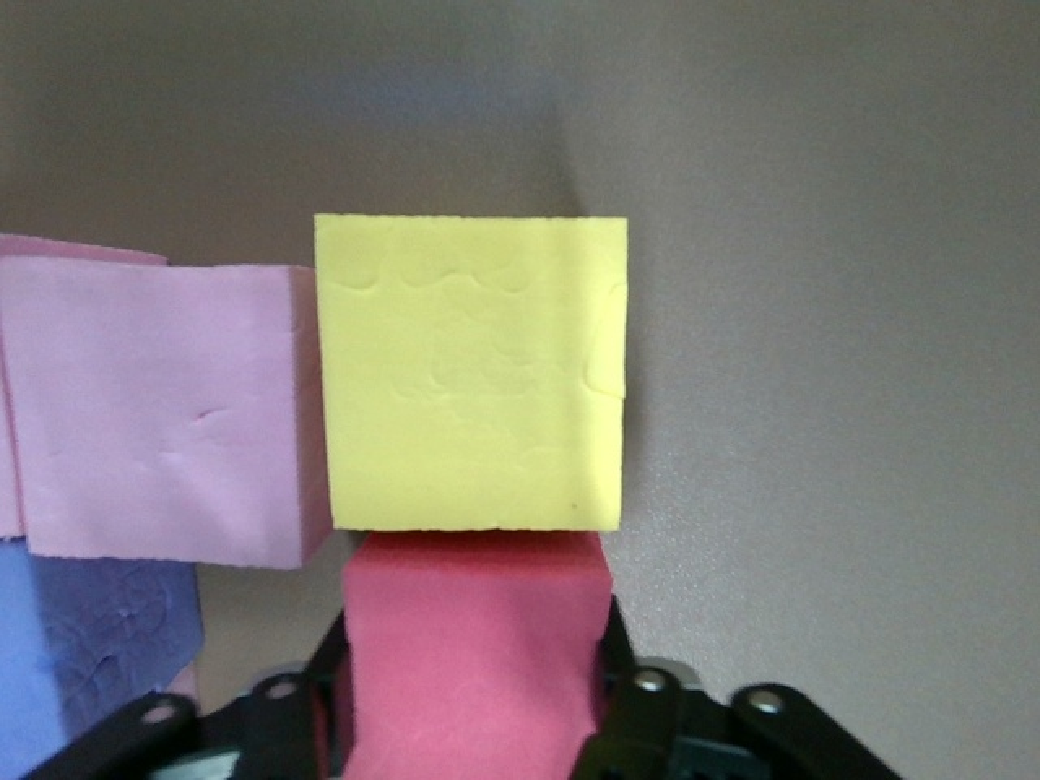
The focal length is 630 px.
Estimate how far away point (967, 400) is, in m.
0.181
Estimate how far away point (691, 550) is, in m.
0.190
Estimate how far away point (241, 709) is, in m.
0.109
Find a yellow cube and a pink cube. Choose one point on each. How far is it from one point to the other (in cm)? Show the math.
Yellow cube: pixel (472, 390), depth ≈ 12.4 cm
Pink cube: pixel (164, 415), depth ≈ 12.6 cm
Difference across the image ≈ 6.3 cm
Depth difference = 12.6 - 12.4 = 0.2 cm
Total distance = √(difference across the image² + depth difference²) = √(6.3² + 0.2²) = 6.3 cm
